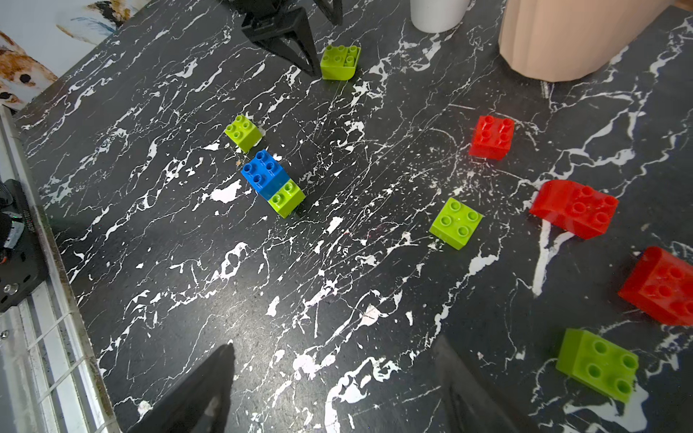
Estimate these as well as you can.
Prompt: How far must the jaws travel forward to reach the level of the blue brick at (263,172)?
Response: 15.7 cm

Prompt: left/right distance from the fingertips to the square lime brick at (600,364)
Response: 18.2 cm right

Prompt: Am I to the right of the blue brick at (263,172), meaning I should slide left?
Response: yep

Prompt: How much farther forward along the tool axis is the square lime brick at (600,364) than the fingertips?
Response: 4.8 cm

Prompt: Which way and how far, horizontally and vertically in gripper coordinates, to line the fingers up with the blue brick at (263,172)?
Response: 7.0 cm left and 2.4 cm up

